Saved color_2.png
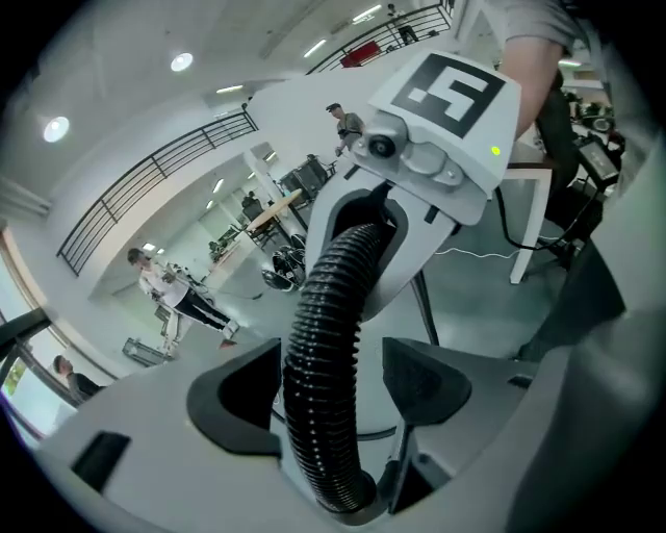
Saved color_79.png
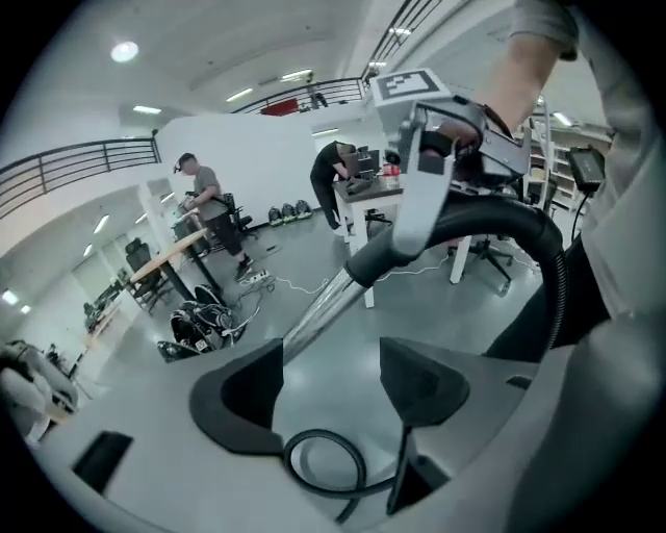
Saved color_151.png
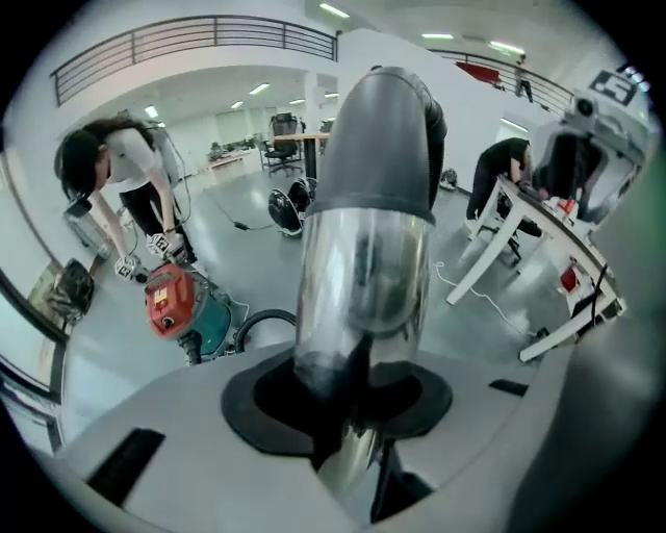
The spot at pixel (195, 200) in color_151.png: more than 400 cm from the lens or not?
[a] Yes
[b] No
[b]
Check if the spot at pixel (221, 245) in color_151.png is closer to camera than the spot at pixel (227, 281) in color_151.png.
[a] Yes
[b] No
[b]
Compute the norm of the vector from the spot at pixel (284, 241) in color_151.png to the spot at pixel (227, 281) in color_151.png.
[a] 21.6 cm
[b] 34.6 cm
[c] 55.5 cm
[c]
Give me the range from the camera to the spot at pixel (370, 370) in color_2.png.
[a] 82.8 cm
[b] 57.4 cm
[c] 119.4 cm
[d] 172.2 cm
[a]
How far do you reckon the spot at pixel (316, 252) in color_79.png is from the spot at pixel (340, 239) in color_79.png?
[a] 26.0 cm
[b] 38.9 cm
[b]
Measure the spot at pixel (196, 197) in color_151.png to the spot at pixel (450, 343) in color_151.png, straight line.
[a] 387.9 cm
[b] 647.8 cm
[a]
